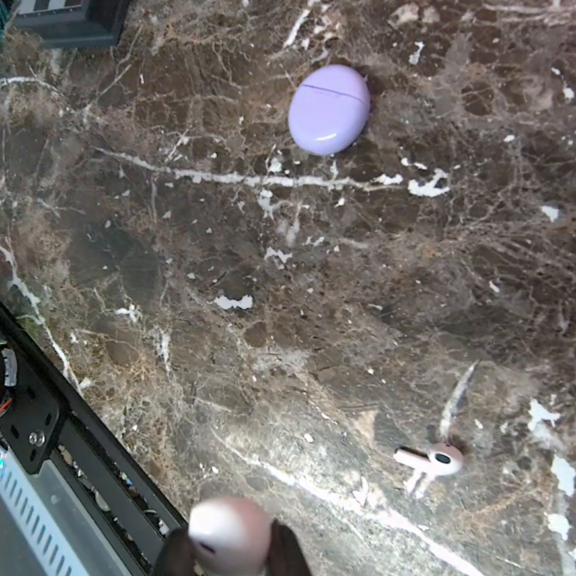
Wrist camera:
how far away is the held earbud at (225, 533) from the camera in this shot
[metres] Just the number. 0.084
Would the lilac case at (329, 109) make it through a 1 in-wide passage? No
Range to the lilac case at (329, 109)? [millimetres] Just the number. 261
